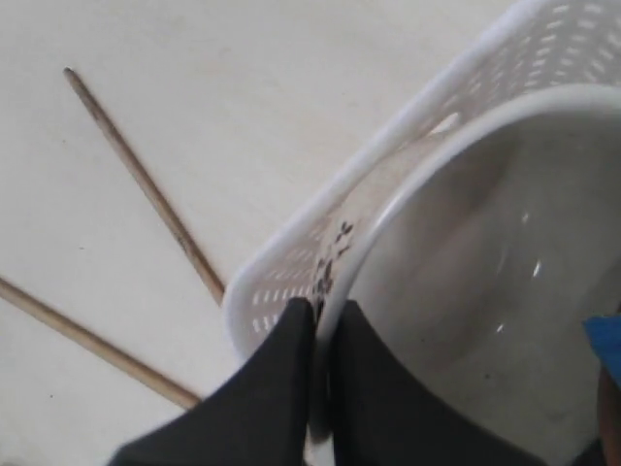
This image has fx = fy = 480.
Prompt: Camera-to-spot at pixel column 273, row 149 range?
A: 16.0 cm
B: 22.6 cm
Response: B

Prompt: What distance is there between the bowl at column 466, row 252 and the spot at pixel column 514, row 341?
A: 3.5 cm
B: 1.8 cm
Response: A

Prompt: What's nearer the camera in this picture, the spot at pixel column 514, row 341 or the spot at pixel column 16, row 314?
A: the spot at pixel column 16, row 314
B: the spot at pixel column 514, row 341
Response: B

